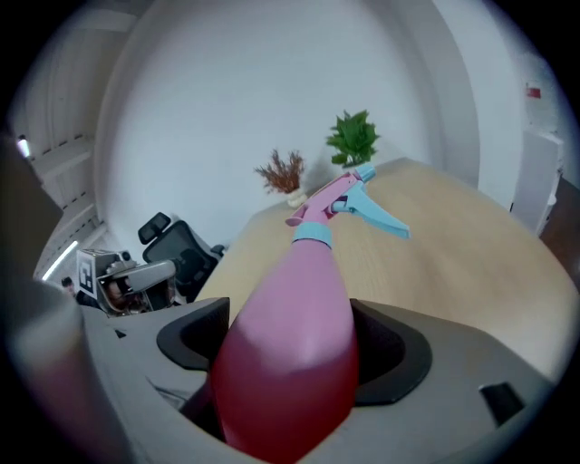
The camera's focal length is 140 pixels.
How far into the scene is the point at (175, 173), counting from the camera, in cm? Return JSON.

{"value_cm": 101}

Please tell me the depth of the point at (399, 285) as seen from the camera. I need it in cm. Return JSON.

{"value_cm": 24}

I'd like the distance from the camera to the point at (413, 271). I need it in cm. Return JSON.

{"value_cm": 24}

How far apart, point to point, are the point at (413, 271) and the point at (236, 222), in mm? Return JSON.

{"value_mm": 1278}

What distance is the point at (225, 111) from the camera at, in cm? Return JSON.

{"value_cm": 68}

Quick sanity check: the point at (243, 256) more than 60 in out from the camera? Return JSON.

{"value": false}

